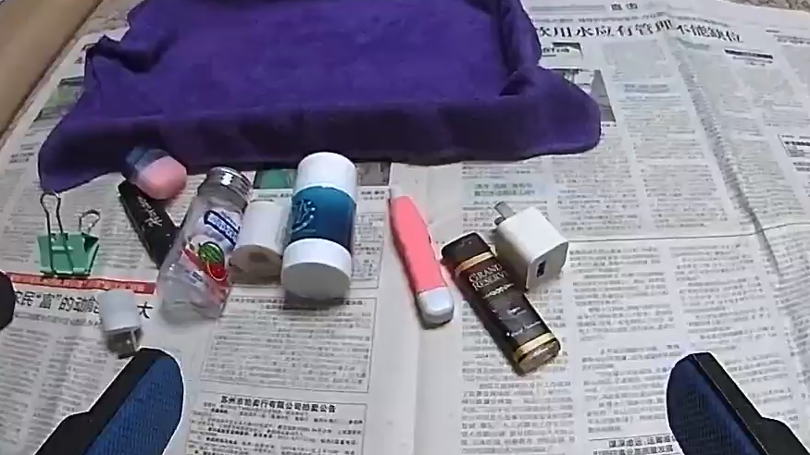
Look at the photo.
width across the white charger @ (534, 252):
3.1 centimeters
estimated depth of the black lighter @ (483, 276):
28.3 centimeters
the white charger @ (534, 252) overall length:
4.8 centimeters
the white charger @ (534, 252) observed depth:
27.3 centimeters
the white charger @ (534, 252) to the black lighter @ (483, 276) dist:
2.9 centimeters
